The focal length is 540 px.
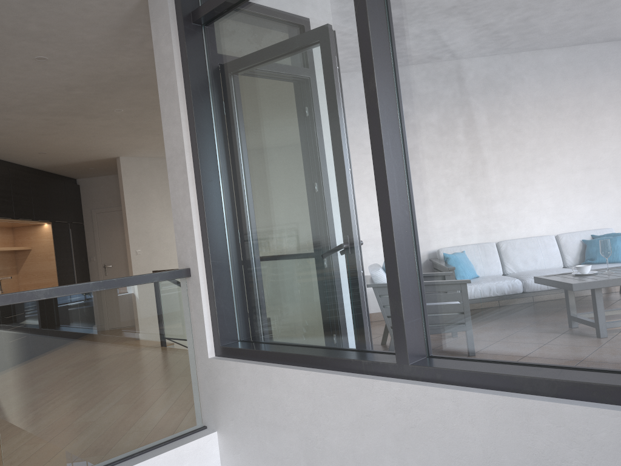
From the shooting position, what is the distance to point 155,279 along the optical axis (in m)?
2.84

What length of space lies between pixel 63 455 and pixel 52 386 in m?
0.33

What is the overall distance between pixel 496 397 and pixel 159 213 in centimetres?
718

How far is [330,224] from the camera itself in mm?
2467

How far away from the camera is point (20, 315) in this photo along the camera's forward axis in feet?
7.83

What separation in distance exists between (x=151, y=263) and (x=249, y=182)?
18.7ft

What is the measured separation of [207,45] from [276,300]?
1.47m

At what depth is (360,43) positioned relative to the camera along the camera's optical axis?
2.11m

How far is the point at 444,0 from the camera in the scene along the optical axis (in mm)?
1986

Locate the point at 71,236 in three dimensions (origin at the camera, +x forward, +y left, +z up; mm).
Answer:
(8858, 3940, -65)

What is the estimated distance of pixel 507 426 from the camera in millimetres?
1758

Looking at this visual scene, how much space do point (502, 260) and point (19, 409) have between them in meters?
2.11

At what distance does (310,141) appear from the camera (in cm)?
251

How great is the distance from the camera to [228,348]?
288 centimetres

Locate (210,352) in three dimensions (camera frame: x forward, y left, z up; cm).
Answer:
(295, 55, -66)

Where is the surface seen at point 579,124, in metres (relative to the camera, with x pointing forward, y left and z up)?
(1.70, -0.85, 0.34)

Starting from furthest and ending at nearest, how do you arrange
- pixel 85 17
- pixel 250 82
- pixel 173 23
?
1. pixel 85 17
2. pixel 173 23
3. pixel 250 82

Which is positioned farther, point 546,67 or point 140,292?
point 140,292

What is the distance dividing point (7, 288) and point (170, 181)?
20.2 ft

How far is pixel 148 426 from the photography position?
2.76 meters

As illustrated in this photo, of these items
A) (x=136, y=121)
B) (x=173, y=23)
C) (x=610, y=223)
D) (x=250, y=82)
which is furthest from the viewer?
(x=136, y=121)

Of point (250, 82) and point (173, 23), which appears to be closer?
point (250, 82)

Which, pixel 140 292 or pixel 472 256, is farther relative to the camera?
pixel 140 292
